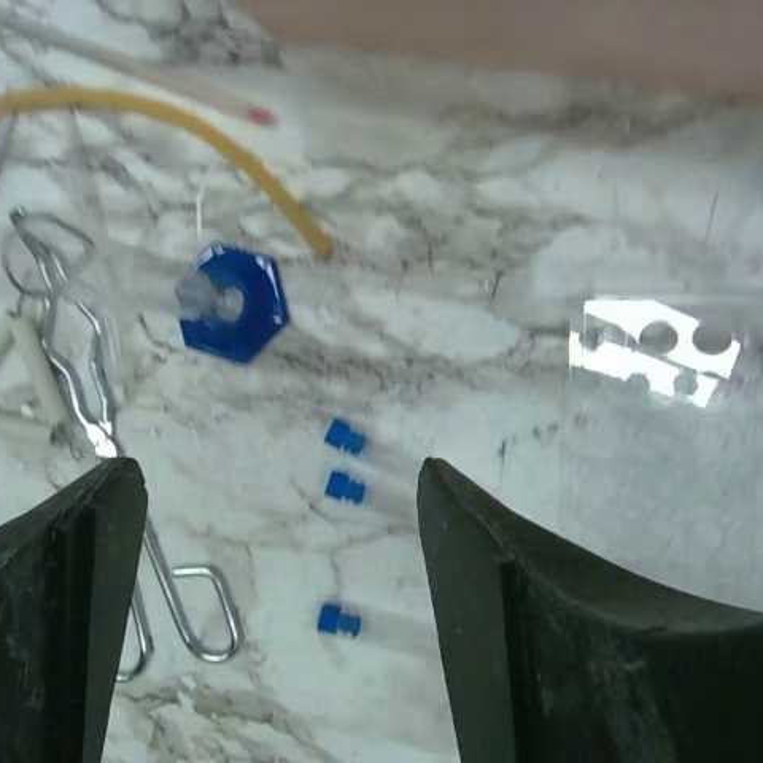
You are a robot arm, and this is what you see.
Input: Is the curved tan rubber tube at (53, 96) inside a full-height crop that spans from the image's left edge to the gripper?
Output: yes
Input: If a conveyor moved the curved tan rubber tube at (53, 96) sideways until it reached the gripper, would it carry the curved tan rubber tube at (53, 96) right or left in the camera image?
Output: right
